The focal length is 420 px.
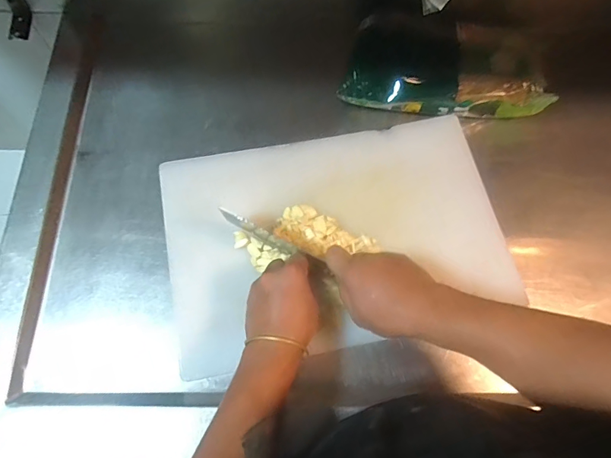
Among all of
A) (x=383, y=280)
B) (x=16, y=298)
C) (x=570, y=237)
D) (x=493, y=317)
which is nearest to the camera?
(x=493, y=317)

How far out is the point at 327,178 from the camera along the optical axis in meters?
0.596

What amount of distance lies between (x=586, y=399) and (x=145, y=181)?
0.563 meters

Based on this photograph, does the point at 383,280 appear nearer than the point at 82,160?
Yes

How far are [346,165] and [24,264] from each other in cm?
44.9

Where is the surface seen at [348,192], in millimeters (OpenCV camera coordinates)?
(60, -52, 593)

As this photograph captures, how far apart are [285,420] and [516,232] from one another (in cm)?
42.4

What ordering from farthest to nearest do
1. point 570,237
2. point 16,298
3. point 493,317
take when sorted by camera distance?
point 570,237
point 16,298
point 493,317

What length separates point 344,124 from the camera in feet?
2.177

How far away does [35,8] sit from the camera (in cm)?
72.1

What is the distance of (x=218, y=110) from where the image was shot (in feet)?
2.216

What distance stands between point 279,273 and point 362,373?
177mm

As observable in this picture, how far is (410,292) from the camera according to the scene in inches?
17.04

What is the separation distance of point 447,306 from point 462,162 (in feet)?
0.920

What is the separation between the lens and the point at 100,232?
57.7 cm

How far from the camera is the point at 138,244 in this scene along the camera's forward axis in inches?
22.85

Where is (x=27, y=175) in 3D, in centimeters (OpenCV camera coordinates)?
(-39.1, -7.5, 59.0)

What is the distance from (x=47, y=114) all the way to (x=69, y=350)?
1.163 ft

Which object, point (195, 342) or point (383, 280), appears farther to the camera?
point (195, 342)

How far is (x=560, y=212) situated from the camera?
0.618 m

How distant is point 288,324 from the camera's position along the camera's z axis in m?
0.447

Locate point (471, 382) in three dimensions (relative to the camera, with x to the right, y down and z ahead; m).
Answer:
(0.208, 0.193, 0.527)

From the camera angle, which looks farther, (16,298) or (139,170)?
(139,170)
